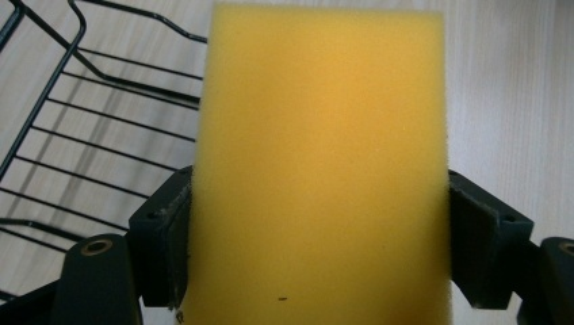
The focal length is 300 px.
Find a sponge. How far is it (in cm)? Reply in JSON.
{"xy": [318, 168], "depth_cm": 7.7}
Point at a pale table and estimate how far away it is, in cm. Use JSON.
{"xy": [515, 88], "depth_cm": 19.6}
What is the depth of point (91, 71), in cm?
19.9
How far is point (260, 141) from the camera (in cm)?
7.8
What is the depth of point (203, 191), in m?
0.077
